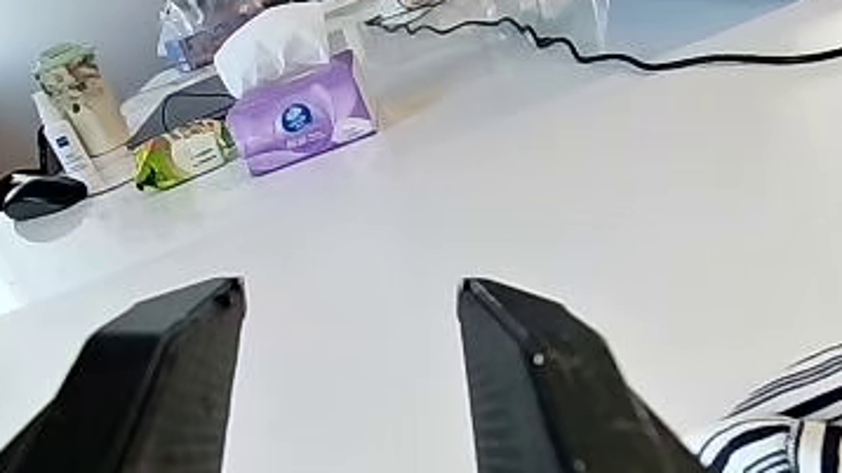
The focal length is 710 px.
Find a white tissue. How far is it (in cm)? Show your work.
Position in the image: (285, 41)
Opposite edges: (216, 68), (323, 26)
Apparent size = √((323 − 216)² + (68 − 26)²) = 115 px
Physical size ≈ 10.5 cm
Distance = focal length × physical size ÷ apparent size = 710 × 10.5 ÷ 115 = 64.8 cm
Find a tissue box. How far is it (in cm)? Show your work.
Position in the image: (302, 116)
Opposite edges: (237, 141), (360, 93)
Apparent size = √((360 − 237)² + (141 − 93)²) = 132 px
Physical size ≈ 11.2 cm
Distance = focal length × physical size ÷ apparent size = 710 × 11.2 ÷ 132 = 60.2 cm
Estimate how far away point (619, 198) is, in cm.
35.4
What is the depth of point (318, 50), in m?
0.613
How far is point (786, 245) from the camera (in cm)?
27.3
